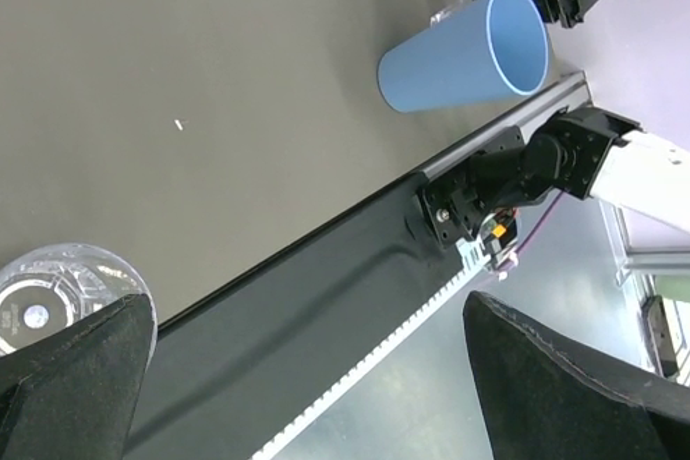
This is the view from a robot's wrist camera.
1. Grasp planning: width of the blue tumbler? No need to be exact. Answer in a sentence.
It's about 8 cm across.
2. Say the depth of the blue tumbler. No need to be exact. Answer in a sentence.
The camera is 41 cm from the blue tumbler.
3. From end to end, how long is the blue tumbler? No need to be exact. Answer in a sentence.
It measures roughly 14 cm.
